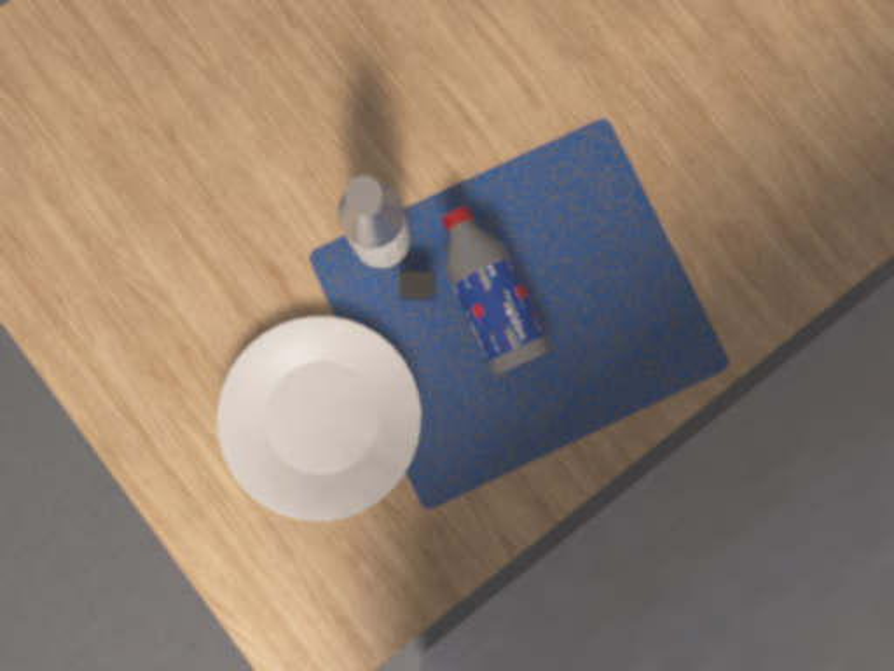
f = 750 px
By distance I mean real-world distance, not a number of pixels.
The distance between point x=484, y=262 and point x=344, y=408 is 20.4 cm.
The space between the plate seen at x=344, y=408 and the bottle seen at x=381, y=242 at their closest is 6.0 cm.
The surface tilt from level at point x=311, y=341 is 23 deg.
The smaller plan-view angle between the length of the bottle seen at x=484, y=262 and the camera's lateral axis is 66 deg.
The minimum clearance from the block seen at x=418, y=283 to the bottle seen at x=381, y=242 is 1.3 cm.
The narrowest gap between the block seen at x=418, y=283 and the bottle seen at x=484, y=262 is 1.1 cm.
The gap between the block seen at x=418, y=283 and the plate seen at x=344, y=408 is 4.3 cm.
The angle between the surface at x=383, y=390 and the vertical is 68 deg.
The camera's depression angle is 85 deg.
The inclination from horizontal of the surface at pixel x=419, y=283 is 0 deg.
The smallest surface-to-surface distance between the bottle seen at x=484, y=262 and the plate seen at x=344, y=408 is 7.4 cm.
